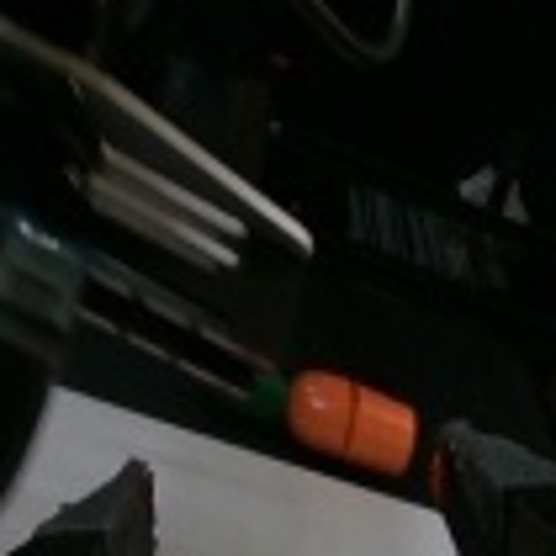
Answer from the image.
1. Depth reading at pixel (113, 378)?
489 mm.
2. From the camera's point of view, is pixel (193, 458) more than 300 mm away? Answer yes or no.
Yes.
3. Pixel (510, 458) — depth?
127 mm.
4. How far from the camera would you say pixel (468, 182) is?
885 mm.
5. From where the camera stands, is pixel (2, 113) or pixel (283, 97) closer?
Pixel (2, 113).
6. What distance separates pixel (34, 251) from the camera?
184 mm.
